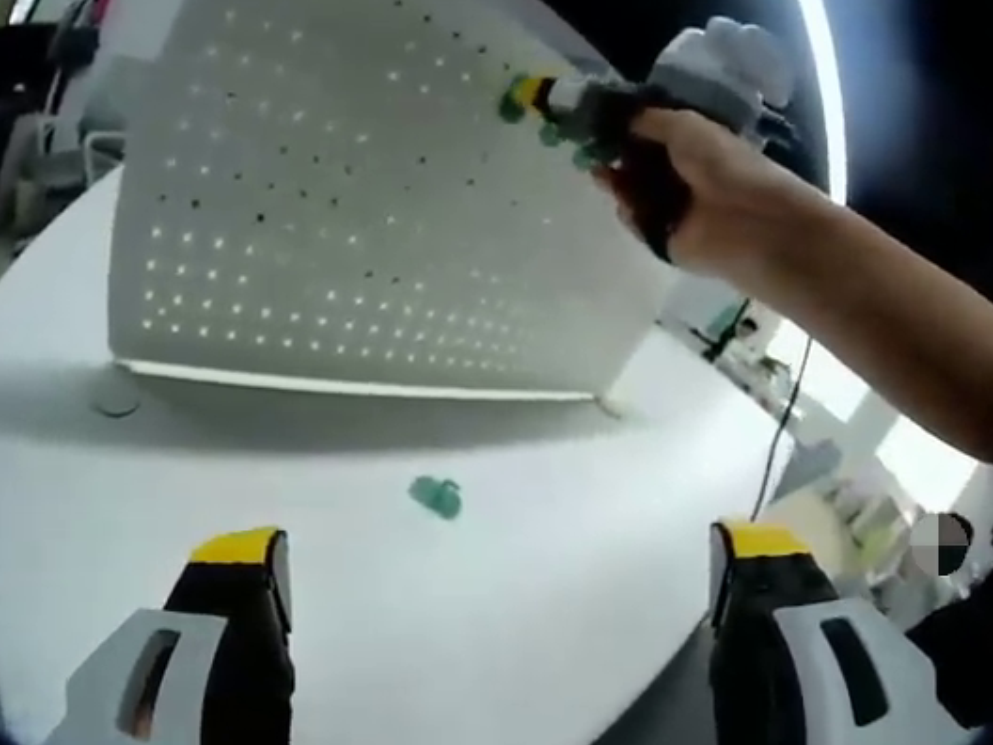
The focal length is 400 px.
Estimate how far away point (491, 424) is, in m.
0.466
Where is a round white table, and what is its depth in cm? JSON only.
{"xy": [168, 448], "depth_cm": 21.1}
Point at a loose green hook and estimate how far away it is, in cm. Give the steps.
Pixel: (437, 497)
Edges: (414, 479), (461, 507)
Apparent size = √((461 − 414)² + (507 − 479)²) = 55 px
Real size ≈ 4.6 cm
Depth = focal length × real size / apparent size = 400 × 4.6 / 55 = 33.5 cm
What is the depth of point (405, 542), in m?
0.266
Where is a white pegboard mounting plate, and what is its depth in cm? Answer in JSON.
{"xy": [341, 185], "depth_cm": 26.3}
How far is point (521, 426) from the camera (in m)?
0.493
